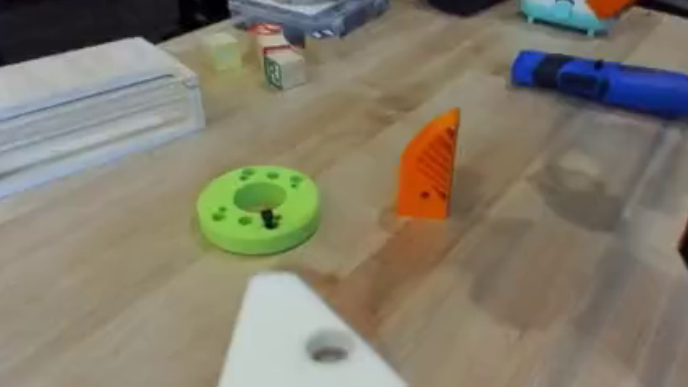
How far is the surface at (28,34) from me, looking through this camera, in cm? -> Estimated at 283.0 centimeters.
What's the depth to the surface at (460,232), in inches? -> Approximately 17.3 inches.
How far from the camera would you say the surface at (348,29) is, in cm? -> It's about 74.9 centimeters away.
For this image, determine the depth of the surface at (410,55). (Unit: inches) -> Somewhere near 27.6 inches.
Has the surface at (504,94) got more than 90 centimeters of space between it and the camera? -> no
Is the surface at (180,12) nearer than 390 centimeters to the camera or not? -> yes
